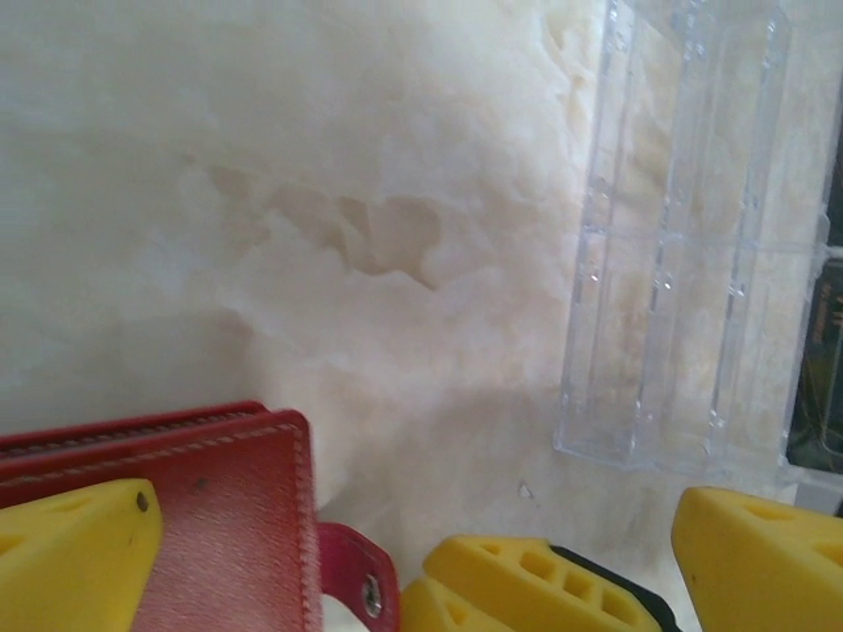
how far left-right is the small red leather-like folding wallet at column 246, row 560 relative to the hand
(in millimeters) 39 mm left
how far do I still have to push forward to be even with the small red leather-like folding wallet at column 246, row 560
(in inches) 0.5 in
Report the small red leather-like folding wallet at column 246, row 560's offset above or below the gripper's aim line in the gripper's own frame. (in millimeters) 30 mm down
